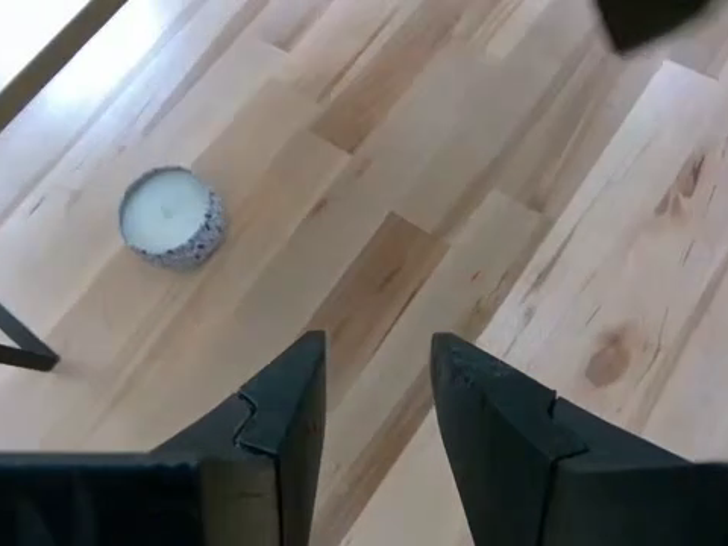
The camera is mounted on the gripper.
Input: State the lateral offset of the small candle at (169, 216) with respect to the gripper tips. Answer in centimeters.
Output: 11.1 centimeters left
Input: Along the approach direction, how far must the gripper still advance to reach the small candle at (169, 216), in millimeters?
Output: approx. 196 millimeters
